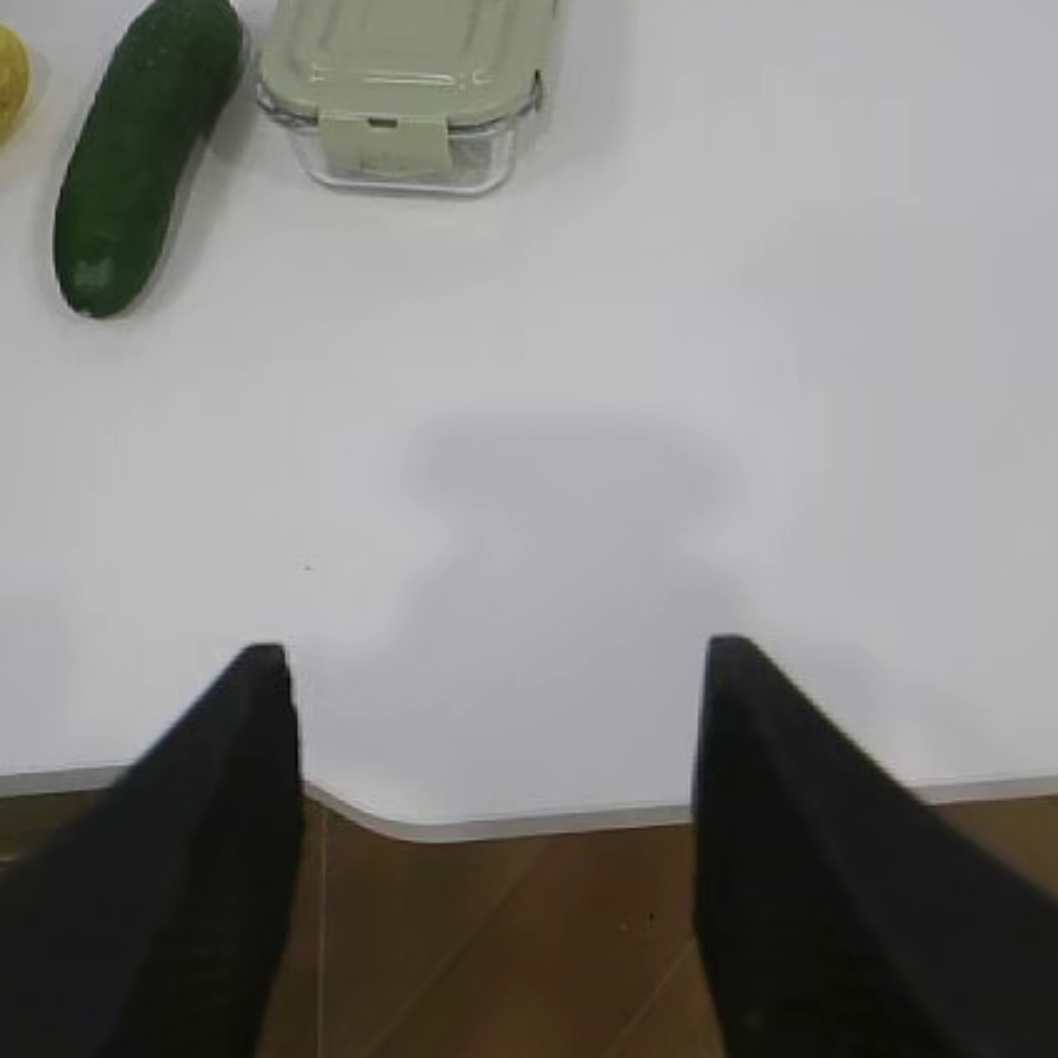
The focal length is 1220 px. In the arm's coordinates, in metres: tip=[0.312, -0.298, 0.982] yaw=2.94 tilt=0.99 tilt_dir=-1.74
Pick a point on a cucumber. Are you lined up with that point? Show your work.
Cucumber: pixel (146, 146)
Where the gripper would land if lowered straight down: (520, 1041)
Error right in the picture ≈ -0.131 m
Error up in the picture ≈ 0.300 m
Picture right, in the arm's axes = (cos(yaw), sin(yaw)) = (cos(2.94), sin(2.94)) = (-0.980, 0.200)
Picture up, in the arm's axes = (-sin(yaw), cos(yaw)) = (-0.200, -0.980)
Move = error right × picture right + error up × picture up = -0.131 × (-0.980, 0.200) + 0.300 × (-0.200, -0.980) = (0.068, -0.320) m
Target = tip + move = (0.312, -0.298) + (0.068, -0.320) = (0.380, -0.618) m
Distance to move = √(0.068² + (-0.320)²) = 0.327 m
Lined up (within 0.02 m)? 0.327 ≥ 0.02, so no
